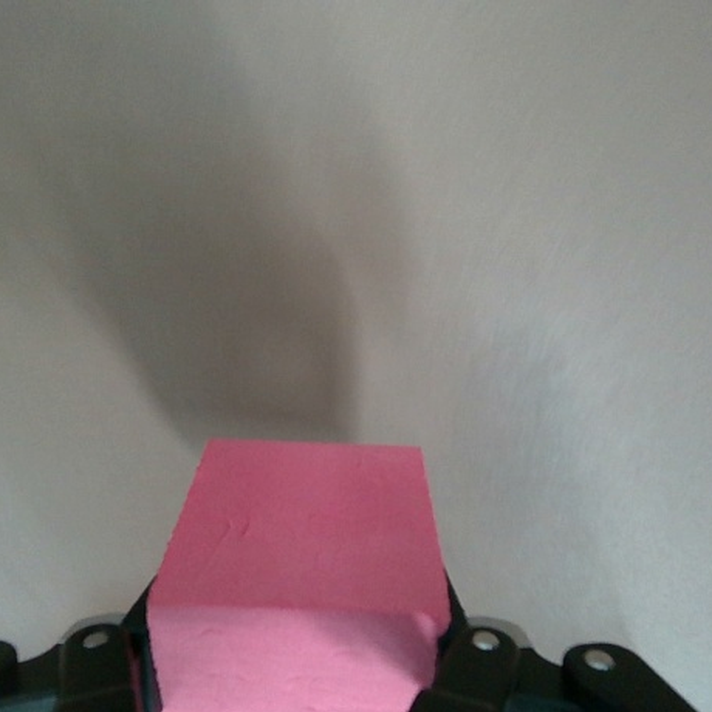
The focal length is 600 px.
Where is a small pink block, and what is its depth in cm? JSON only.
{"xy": [297, 599], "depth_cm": 11.1}
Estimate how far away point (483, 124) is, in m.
0.179
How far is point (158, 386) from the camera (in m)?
0.220
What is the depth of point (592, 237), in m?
0.192
